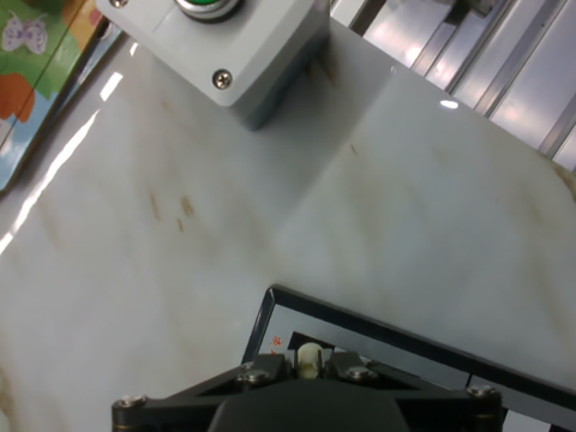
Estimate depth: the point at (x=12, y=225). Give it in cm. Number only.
30.1
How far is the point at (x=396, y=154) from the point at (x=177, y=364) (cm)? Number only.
16.2
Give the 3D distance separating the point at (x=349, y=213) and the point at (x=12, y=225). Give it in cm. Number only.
18.1
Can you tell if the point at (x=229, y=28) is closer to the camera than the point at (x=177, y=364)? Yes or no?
Yes.
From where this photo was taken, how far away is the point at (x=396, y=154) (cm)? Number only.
28.4
